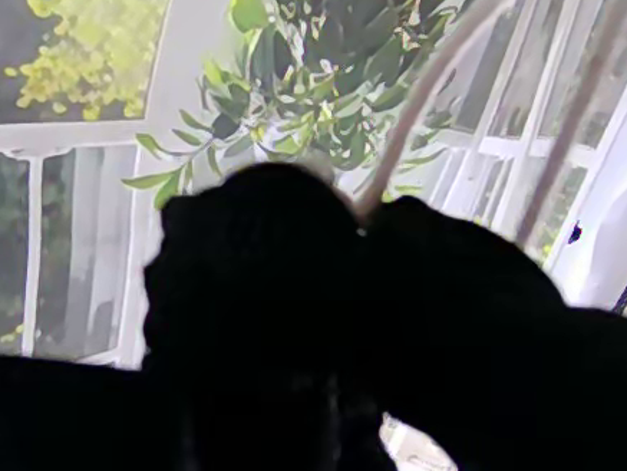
What distance is there between point column 294, row 28 and point column 240, row 73, in millimetres?
Answer: About 56 mm.
Roughly how far is point column 192, row 23 from point column 626, row 262 in the actual scene, in millimetres?
Answer: About 1152 mm.
Tell me the distance from the viewpoint to point column 441, row 132. Answer in millimetres.
Answer: About 828 mm.
What's farther from the viewpoint: point column 192, row 23 or point column 307, row 382?
Answer: Point column 192, row 23.
Depth to point column 294, row 28, please. Answer in millimetres.
Answer: About 616 mm.
